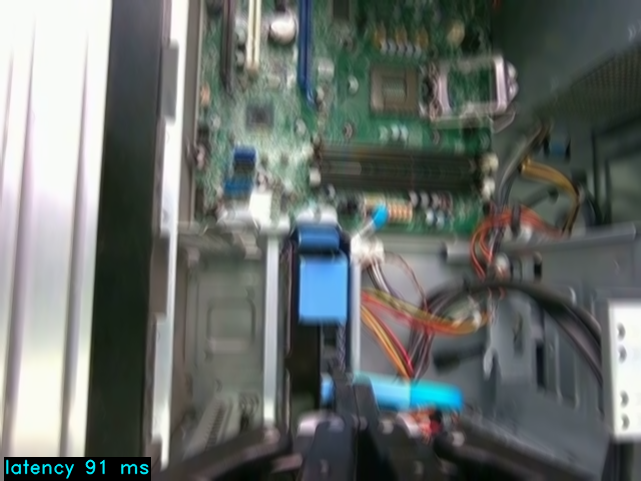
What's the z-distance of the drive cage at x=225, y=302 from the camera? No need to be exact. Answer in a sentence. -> From the lens, the drive cage at x=225, y=302 is about 31 cm away.
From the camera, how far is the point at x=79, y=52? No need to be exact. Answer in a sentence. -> As far as I can tell, the point at x=79, y=52 is 32 cm from the camera.
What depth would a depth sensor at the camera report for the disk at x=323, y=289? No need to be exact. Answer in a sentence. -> The distance between the lens and the disk at x=323, y=289 is 17 cm.
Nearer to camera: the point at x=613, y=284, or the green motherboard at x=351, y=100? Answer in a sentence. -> Of the point at x=613, y=284 and the green motherboard at x=351, y=100, the camera is closer to the point at x=613, y=284.
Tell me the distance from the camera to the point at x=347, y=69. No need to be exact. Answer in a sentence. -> In this image, the depth of the point at x=347, y=69 is roughly 33 cm.
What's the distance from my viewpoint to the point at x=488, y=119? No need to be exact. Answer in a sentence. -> The image puts the point at x=488, y=119 at a depth of 33 cm.
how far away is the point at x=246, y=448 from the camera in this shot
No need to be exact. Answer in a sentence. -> The estimated depth of the point at x=246, y=448 from the camera is 10 cm.
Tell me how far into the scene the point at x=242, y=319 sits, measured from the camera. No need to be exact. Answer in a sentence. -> The depth of the point at x=242, y=319 is 31 cm.
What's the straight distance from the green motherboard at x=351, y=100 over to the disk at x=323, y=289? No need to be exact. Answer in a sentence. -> Taking depth into account, the green motherboard at x=351, y=100 and the disk at x=323, y=289 are 21 cm apart.
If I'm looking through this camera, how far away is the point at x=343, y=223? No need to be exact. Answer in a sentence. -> As far as I can tell, the point at x=343, y=223 is 31 cm from the camera.
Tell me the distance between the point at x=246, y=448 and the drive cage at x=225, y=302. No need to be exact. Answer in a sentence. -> The segment joining the point at x=246, y=448 and the drive cage at x=225, y=302 has a length of 22 cm.
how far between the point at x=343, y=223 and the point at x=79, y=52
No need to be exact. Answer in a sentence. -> distance from the point at x=343, y=223 to the point at x=79, y=52 is roughly 25 cm
